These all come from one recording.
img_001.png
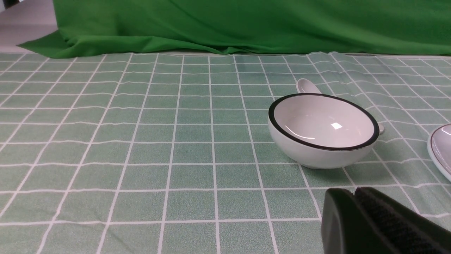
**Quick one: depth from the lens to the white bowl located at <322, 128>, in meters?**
about 0.368 metres

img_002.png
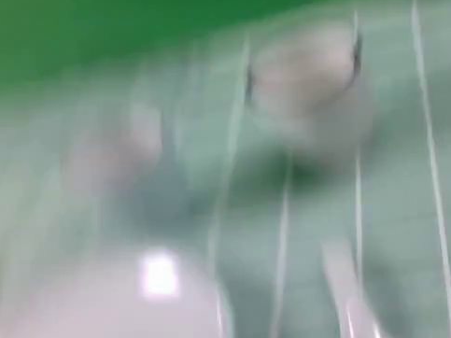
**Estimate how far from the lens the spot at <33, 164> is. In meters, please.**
about 0.706 metres

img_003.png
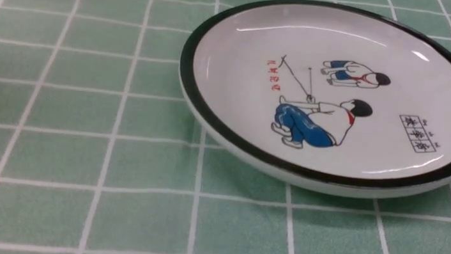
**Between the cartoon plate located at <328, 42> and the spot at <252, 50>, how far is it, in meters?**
about 0.059 metres

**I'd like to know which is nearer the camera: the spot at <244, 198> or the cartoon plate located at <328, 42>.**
the spot at <244, 198>

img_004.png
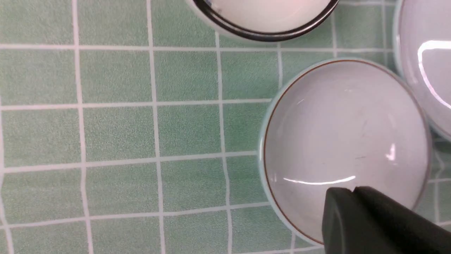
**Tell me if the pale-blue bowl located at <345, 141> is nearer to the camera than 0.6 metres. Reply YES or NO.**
YES

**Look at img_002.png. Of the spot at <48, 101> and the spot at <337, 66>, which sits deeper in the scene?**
the spot at <48, 101>

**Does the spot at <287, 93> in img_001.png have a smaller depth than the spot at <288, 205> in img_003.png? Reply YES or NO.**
NO

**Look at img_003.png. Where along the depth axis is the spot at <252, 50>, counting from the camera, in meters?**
about 0.392 metres

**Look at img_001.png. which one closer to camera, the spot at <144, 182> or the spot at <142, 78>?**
the spot at <144, 182>

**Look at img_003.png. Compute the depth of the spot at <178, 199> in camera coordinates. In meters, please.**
about 0.296 metres

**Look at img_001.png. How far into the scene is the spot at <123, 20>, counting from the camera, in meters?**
about 0.594 metres

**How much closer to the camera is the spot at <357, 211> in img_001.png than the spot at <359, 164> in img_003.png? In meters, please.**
0.220 metres

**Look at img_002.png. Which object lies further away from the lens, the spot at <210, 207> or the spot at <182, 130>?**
the spot at <182, 130>

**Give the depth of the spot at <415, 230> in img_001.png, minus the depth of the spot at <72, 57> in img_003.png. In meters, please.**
-0.296 metres

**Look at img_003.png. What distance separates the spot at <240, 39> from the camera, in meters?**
about 0.393 metres

